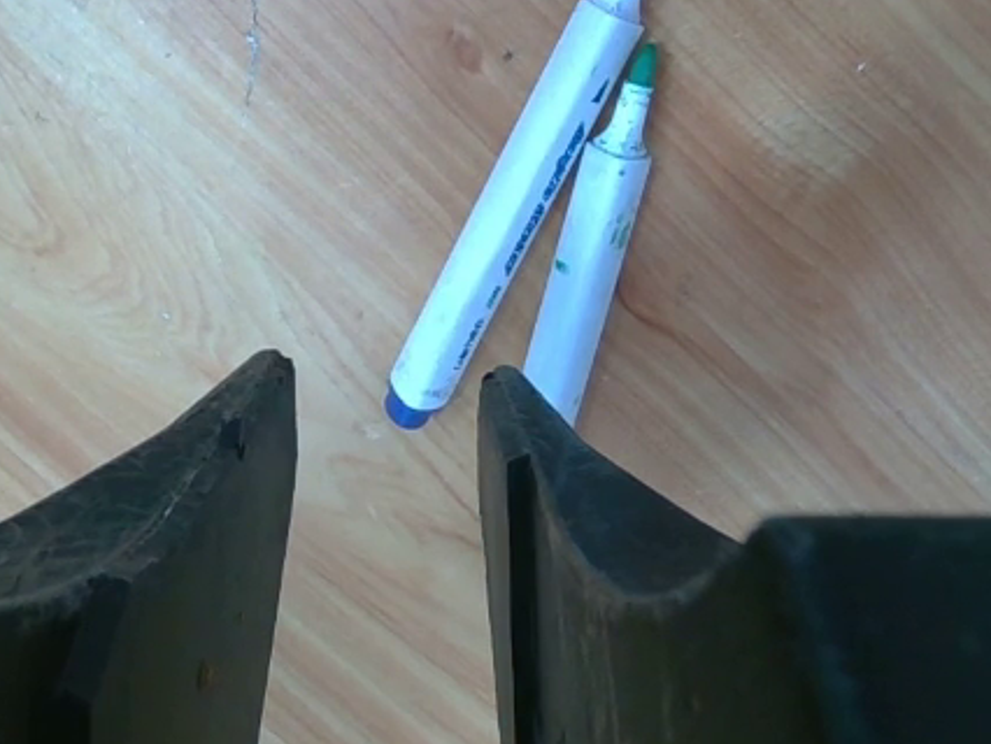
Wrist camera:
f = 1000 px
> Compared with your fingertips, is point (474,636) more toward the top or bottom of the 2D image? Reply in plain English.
Point (474,636) is nearer the bottom of the 2D image than the fingertips.
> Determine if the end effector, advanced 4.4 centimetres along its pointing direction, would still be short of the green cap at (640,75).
yep
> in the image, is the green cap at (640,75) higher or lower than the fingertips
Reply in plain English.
The green cap at (640,75) is higher in the image.
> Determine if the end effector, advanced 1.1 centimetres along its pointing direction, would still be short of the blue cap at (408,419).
yep
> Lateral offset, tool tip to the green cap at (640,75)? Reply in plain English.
With respect to the gripper tips, the lateral displacement of the green cap at (640,75) is 2 inches to the right.
